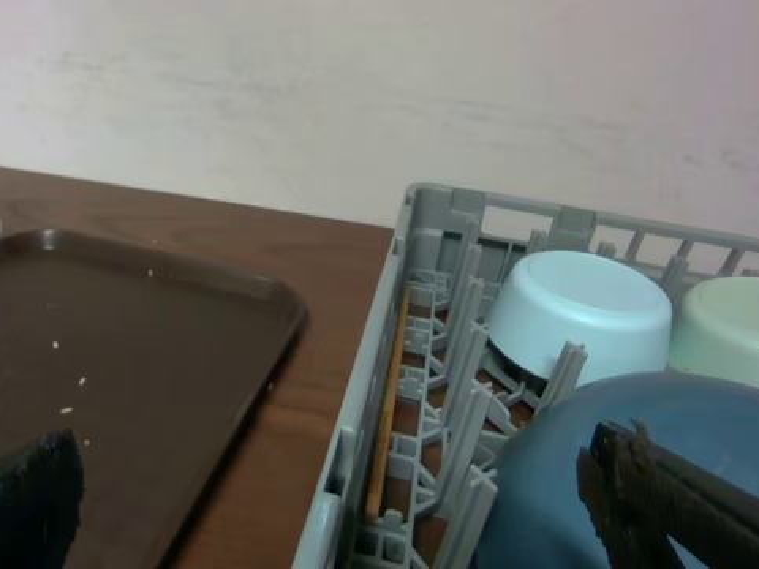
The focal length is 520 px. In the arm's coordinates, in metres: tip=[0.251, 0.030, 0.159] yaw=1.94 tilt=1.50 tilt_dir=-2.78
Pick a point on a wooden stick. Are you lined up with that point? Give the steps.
Wooden stick: at (375, 497)
Going straight down, the gripper lands: below the image
Gap right in the image: about 0.037 m
Gap up in the image: about 0.111 m
Image right, in the arm's axes = (cos(yaw), sin(yaw)) = (cos(1.94), sin(1.94)) = (-0.361, 0.933)
Image up, in the arm's axes = (-sin(yaw), cos(yaw)) = (-0.933, -0.361)
Move = gap right * image right + gap up * image up = 0.037 * (-0.361, 0.933) + 0.111 * (-0.933, -0.361) = (-0.117, -0.006) m
New position = tip + move = (0.251, 0.030) + (-0.117, -0.006) = (0.134, 0.024) m
Length of the move = sqrt((-0.117)^2 + (-0.006)^2) = 0.117 m
Lined up (within 0.02 m)? 0.117 >= 0.02, so no
